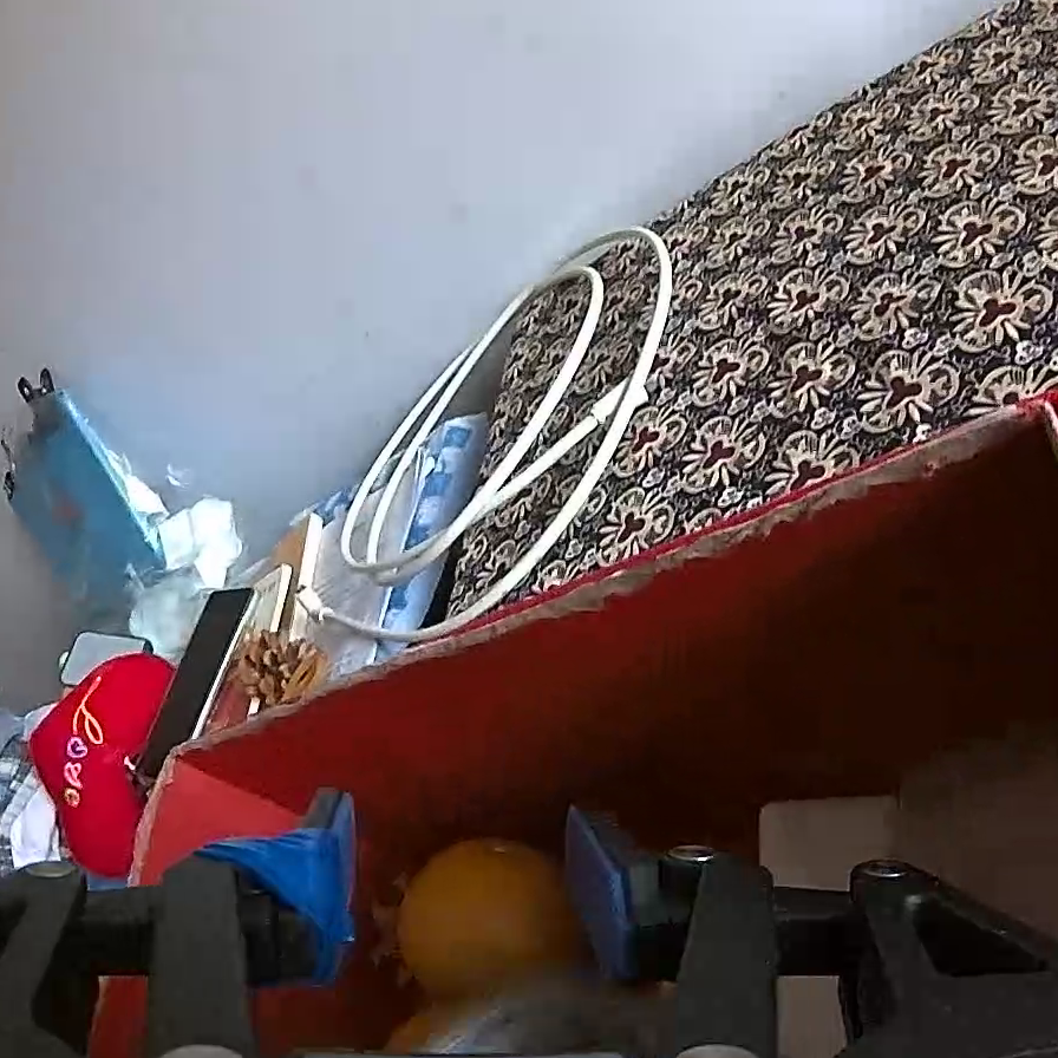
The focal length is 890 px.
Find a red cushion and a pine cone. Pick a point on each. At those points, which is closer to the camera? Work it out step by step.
Red cushion: pixel (84, 745), depth: about 66.6 cm
Pine cone: pixel (274, 671), depth: about 56.7 cm
Comparison: 56.7 < 66.6
Closer: pine cone
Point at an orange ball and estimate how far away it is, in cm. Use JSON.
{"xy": [483, 921], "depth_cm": 23.3}
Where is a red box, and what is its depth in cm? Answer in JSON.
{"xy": [955, 590], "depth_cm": 13.7}
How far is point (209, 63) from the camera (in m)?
0.47
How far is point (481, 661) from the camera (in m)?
0.20
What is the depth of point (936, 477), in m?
0.12
